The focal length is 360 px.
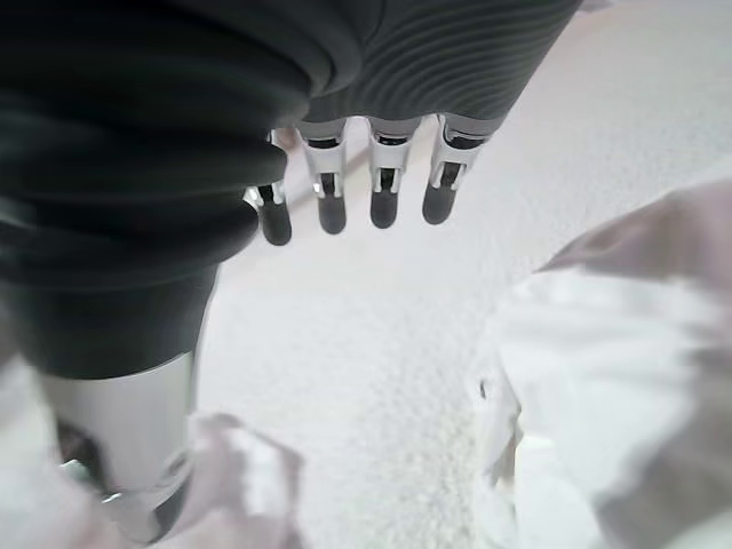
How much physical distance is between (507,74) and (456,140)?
36 millimetres

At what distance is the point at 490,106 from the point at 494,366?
0.17 m

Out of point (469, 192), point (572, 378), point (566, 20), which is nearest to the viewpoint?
point (566, 20)

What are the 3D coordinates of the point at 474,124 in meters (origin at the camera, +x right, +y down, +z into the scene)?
(0.035, -0.047, 0.102)

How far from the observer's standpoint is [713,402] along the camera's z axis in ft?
0.43

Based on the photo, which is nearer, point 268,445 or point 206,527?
point 206,527

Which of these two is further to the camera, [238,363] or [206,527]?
[238,363]

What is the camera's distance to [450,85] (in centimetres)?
8.5

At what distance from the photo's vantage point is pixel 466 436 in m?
0.20

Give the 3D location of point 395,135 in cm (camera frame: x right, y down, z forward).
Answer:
(1.5, -5.3, 12.3)

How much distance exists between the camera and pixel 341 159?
0.482ft

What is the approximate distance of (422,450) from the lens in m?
0.21

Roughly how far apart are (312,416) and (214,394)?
6.36 inches

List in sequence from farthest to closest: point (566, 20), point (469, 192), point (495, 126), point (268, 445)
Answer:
point (469, 192)
point (268, 445)
point (495, 126)
point (566, 20)

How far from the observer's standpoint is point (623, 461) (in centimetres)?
13.3

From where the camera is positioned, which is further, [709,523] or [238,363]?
[238,363]

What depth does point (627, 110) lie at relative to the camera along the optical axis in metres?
0.36

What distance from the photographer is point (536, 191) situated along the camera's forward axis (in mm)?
338

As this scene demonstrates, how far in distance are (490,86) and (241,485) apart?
26.6cm

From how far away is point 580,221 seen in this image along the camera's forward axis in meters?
0.28

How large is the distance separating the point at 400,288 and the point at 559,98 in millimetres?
359

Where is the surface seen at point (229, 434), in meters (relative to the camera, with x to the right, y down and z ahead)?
(-0.099, 0.117, 0.294)

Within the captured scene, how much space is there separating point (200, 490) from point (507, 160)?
43.5 centimetres
